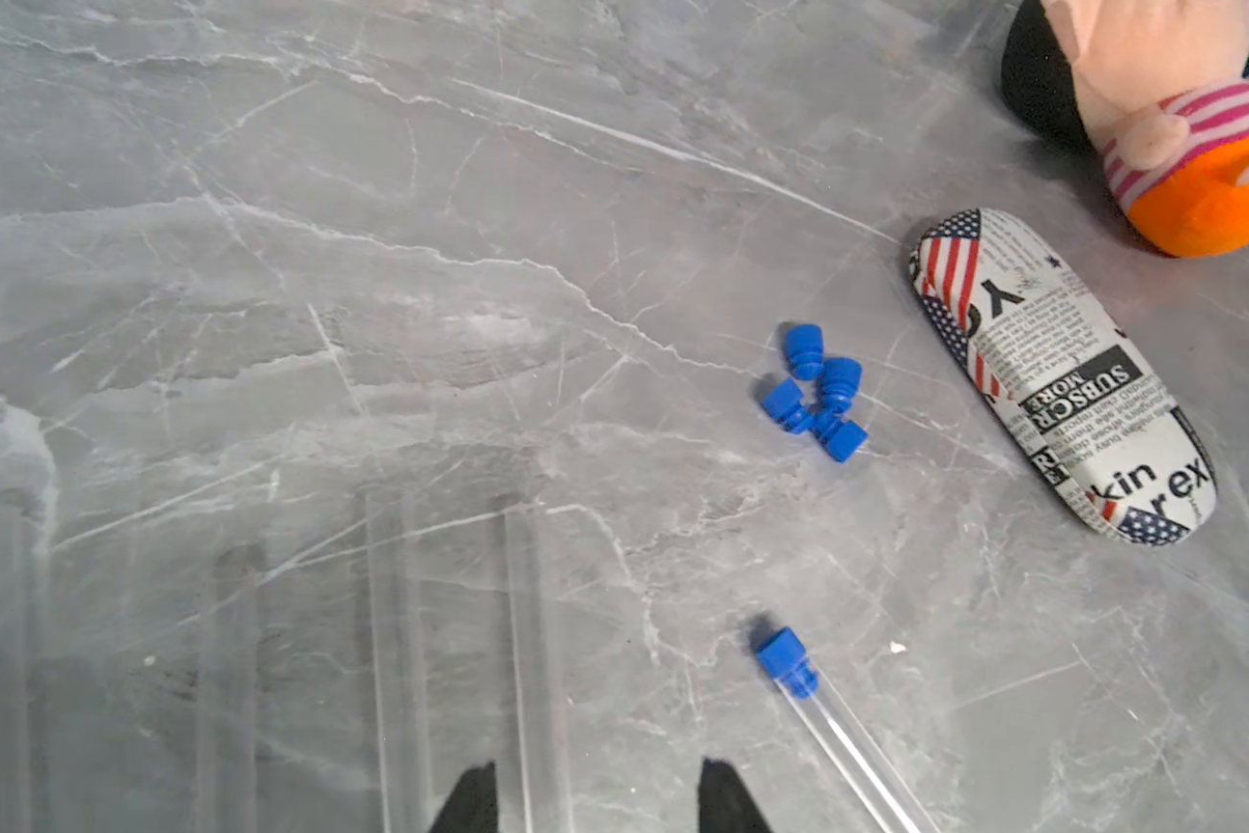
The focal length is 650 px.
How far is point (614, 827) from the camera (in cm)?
20.5
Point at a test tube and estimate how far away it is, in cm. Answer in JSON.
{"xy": [847, 745], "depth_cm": 22.8}
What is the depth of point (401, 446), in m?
0.24
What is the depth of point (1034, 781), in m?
0.23
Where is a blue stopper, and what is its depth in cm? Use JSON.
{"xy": [784, 652], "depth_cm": 22.4}
